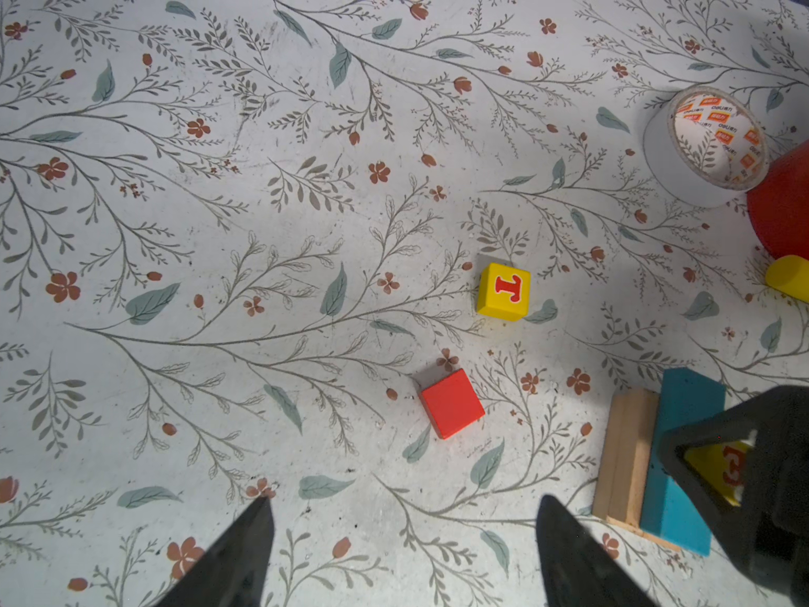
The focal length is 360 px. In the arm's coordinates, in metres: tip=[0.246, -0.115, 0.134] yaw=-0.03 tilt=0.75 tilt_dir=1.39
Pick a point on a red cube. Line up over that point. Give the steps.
Red cube: at (454, 408)
Where the gripper would land: (371, 466)
Error right in the image ≈ 0.047 m
Error up in the image ≈ 0.030 m
Image right, in the arm's axes = (cos(yaw), sin(yaw)) = (cos(-0.03), sin(-0.03)) = (1.000, -0.030)
Image up, in the arm's axes = (-sin(yaw), cos(yaw)) = (0.030, 1.000)
Move = error right × image right + error up × image up = 0.047 × (1.000, -0.030) + 0.030 × (0.030, 1.000) = (0.048, 0.029) m
New position = tip + move = (0.246, -0.115) + (0.048, 0.029) = (0.294, -0.086) m
Length of the move = √(0.048² + 0.029²) = 0.056 m
Lined up before moving (within 0.02 m)? 0.056 ≥ 0.02, so no
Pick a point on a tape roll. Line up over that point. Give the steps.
Tape roll: at (705, 152)
Where the gripper would land: (371, 466)
Error right in the image ≈ 0.287 m
Error up in the image ≈ 0.235 m
Image right, in the arm's axes = (cos(yaw), sin(yaw)) = (cos(-0.03), sin(-0.03)) = (1.000, -0.030)
Image up, in the arm's axes = (-sin(yaw), cos(yaw)) = (0.030, 1.000)
Move = error right × image right + error up × image up = 0.287 × (1.000, -0.030) + 0.235 × (0.030, 1.000) = (0.294, 0.226) m
New position = tip + move = (0.246, -0.115) + (0.294, 0.226) = (0.540, 0.111) m
Length of the move = √(0.294² + 0.226²) = 0.371 m
Lined up before moving (within 0.02 m)? 0.371 ≥ 0.02, so no
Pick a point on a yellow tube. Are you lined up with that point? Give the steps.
Yellow tube: at (797, 276)
Where the gripper would land: (371, 466)
Error right in the image ≈ 0.314 m
Error up in the image ≈ 0.119 m
Image right, in the arm's axes = (cos(yaw), sin(yaw)) = (cos(-0.03), sin(-0.03)) = (1.000, -0.030)
Image up, in the arm's axes = (-sin(yaw), cos(yaw)) = (0.030, 1.000)
Move = error right × image right + error up × image up = 0.314 × (1.000, -0.030) + 0.119 × (0.030, 1.000) = (0.318, 0.110) m
New position = tip + move = (0.246, -0.115) + (0.318, 0.110) = (0.564, -0.005) m
Length of the move = √(0.318² + 0.110²) = 0.336 m
Lined up (within 0.02 m)? 0.336 ≥ 0.02, so no
